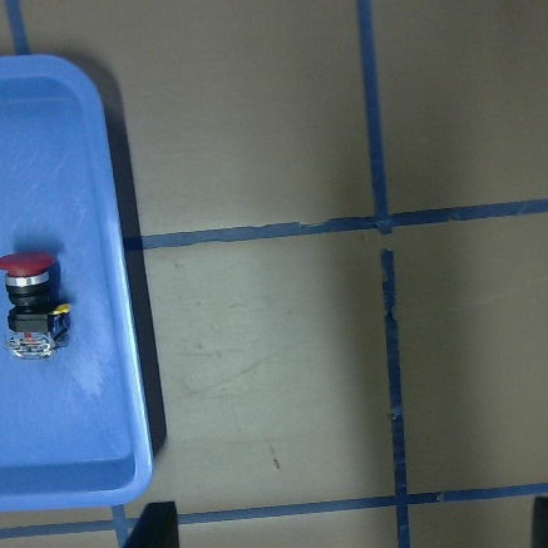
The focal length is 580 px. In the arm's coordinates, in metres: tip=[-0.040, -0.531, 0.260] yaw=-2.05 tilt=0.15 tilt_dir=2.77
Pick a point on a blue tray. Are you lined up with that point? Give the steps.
Blue tray: at (5, 153)
Where the gripper would land: (316, 289)
Gap right in the picture ≈ -0.209 m
Gap up in the picture ≈ 0.097 m
Picture right, in the arm's axes = (cos(yaw), sin(yaw)) = (cos(-2.05), sin(-2.05)) = (-0.461, -0.887)
Picture up, in the arm's axes = (-sin(yaw), cos(yaw)) = (0.887, -0.461)
Move = gap right × picture right + gap up × picture up = -0.209 × (-0.461, -0.887) + 0.097 × (0.887, -0.461) = (0.182, 0.141) m
Target = tip + move = (-0.040, -0.531) + (0.182, 0.141) = (0.142, -0.390) m
Length of the move = √(0.182² + 0.141²) = 0.230 m
Lined up (within 0.02 m)? 0.230 ≥ 0.02, so no
